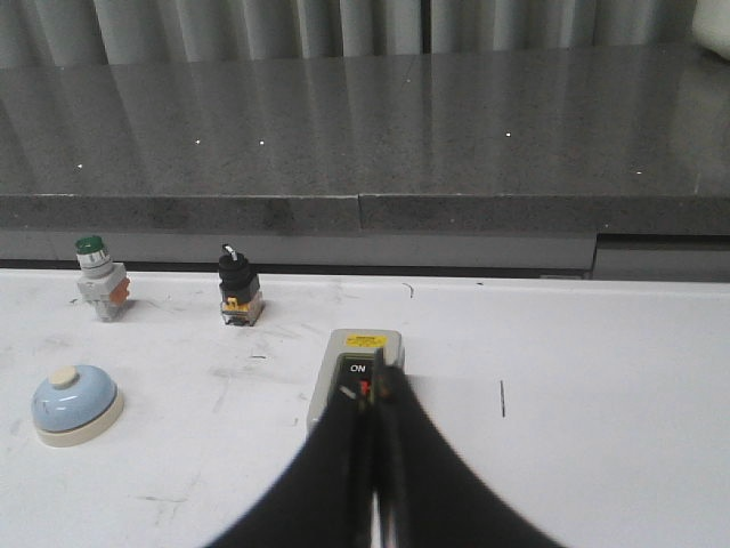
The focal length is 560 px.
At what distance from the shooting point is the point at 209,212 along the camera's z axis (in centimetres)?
56.5

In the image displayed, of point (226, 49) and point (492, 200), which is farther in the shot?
point (226, 49)

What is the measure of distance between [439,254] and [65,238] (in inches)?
16.06

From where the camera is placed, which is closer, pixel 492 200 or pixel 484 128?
pixel 492 200

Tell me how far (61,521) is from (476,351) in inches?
12.73

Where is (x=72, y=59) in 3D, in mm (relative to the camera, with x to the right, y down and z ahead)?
(-604, -420, 1185)

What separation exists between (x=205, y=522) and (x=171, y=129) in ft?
1.755

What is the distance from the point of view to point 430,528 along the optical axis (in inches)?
2.48

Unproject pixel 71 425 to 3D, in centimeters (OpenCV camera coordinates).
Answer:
(-20.9, 11.8, 40.8)

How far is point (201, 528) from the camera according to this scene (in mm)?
354

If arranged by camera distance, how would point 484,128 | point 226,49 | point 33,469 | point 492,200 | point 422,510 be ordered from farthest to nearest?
point 226,49, point 484,128, point 492,200, point 33,469, point 422,510

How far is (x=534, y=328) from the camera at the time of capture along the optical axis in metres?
0.493

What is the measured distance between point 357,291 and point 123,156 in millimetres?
334

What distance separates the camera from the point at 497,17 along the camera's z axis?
999 millimetres

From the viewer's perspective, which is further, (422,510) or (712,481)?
(712,481)

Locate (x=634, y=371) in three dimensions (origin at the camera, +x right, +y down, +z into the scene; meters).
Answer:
(0.213, 0.086, 0.441)

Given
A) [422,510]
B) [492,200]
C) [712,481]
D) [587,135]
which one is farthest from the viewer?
[587,135]

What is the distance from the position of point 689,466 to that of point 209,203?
17.83 inches

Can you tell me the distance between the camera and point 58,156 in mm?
680

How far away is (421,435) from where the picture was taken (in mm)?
85

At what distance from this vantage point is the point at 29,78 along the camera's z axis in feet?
3.448

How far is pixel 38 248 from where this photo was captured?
63.8 cm

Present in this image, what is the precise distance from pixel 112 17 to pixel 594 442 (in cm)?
115.0
